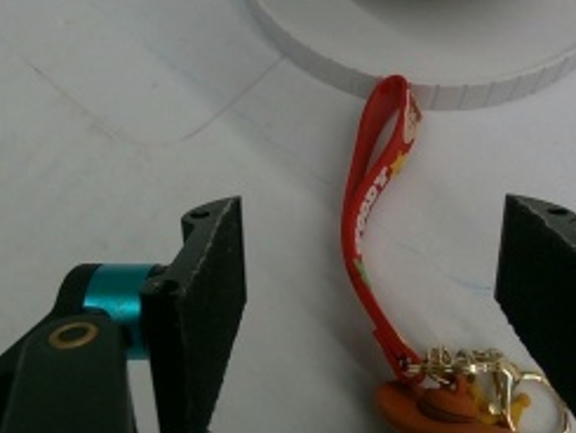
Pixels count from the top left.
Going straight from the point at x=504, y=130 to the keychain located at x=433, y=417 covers 11.0 centimetres.
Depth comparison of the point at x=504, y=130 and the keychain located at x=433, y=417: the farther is the point at x=504, y=130.
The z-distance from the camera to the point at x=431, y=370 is 14.0 centimetres.
